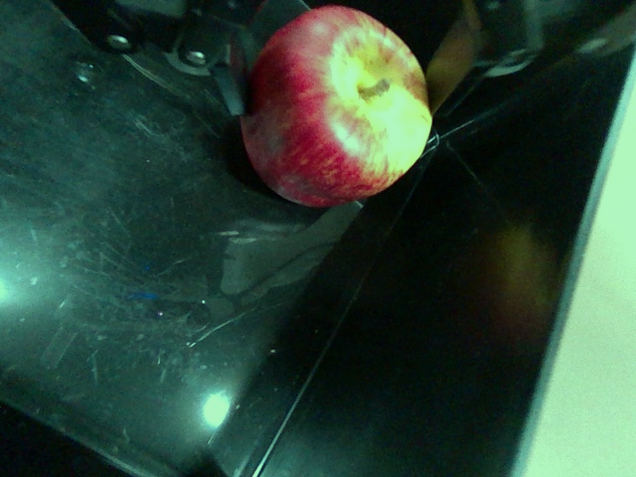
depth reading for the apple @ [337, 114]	0.130 m
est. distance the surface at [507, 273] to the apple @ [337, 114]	0.075 m
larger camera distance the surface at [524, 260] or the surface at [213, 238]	the surface at [213, 238]
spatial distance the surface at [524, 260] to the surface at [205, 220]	0.121 m
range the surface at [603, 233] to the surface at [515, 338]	0.253 m
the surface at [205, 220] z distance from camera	0.164 m
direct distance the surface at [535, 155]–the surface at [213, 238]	0.134 m
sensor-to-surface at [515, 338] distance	0.103 m
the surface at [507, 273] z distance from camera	0.120 m
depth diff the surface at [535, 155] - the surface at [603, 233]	-0.142 m
